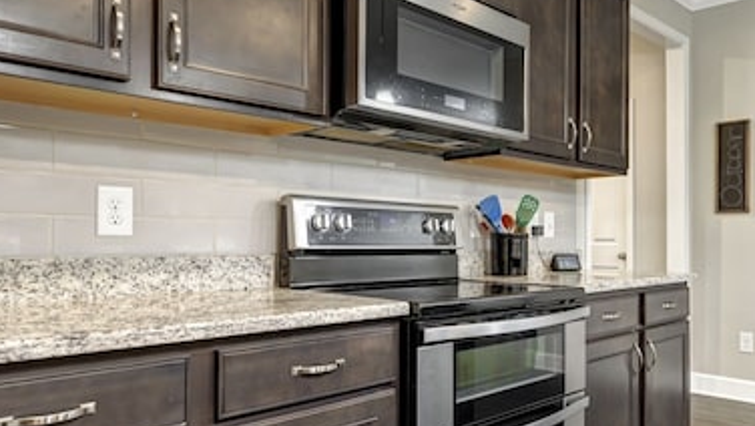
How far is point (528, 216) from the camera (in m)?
2.715
